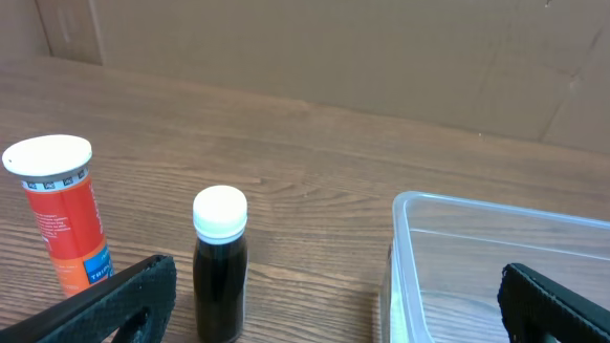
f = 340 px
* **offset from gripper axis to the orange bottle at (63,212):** left: 0.137 m and down: 0.028 m
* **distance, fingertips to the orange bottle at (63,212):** 0.155 m
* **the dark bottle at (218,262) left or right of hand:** left
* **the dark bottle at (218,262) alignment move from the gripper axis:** left: 0.065 m and down: 0.065 m
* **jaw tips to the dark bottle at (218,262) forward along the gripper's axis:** 0.073 m
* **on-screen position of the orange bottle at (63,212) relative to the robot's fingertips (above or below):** above
